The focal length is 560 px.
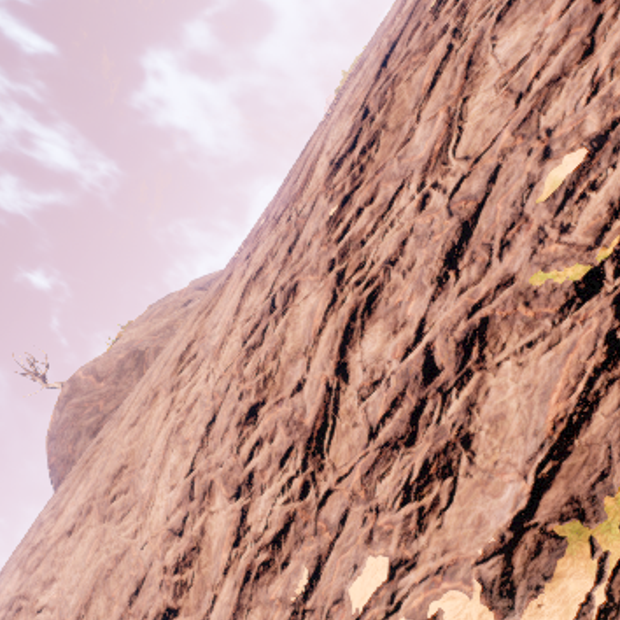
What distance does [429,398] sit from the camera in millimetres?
4316

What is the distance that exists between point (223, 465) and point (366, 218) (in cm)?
370

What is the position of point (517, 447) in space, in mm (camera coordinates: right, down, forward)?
(1130, 785, 3234)

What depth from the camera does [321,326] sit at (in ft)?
22.0

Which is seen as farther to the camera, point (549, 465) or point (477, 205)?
point (477, 205)

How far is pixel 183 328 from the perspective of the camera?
13.3 metres

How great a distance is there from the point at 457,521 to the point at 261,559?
9.81 feet

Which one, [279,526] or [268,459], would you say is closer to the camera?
[279,526]

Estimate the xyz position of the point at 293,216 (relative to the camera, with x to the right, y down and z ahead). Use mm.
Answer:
(-337, -1465, 9585)

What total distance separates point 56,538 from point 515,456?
12281 millimetres

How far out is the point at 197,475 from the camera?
805 centimetres

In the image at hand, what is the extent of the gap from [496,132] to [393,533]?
3.49 metres

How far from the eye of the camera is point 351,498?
15.2 ft

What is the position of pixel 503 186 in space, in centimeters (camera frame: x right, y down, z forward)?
(145, -90, 481)

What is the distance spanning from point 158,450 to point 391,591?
284 inches

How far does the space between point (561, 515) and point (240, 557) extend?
171 inches

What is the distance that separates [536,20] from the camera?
18.7ft

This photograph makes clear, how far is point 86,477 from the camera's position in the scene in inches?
510

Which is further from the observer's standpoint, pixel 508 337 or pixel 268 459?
pixel 268 459

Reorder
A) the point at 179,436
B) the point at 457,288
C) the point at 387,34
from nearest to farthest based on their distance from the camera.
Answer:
the point at 457,288, the point at 179,436, the point at 387,34

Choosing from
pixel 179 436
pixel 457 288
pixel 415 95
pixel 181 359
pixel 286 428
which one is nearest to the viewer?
pixel 457 288

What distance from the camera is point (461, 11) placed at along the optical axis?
738cm

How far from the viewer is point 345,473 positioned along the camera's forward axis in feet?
16.1
